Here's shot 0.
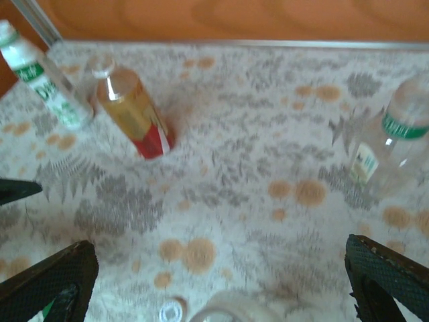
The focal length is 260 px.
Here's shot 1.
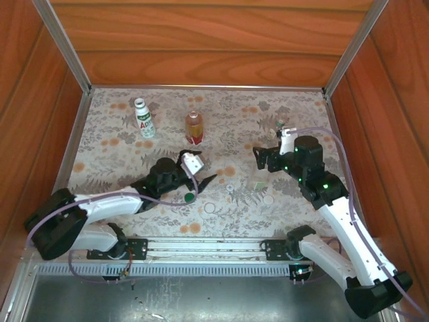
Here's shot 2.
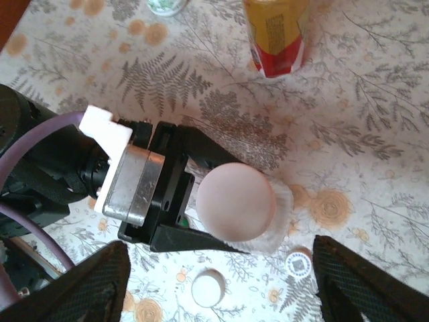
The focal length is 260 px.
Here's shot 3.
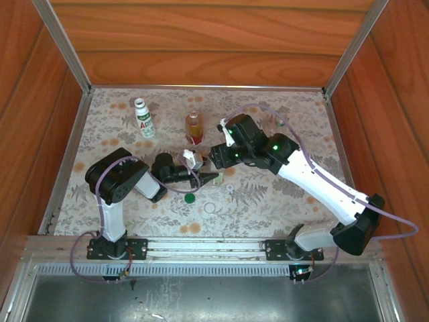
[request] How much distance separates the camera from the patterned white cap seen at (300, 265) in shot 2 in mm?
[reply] Roughly 86 mm.
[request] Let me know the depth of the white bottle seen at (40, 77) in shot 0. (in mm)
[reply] Roughly 428 mm.
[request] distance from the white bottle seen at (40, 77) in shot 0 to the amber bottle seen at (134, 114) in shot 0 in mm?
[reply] Roughly 207 mm.
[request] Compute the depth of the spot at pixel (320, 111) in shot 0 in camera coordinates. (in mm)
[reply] Roughly 430 mm.
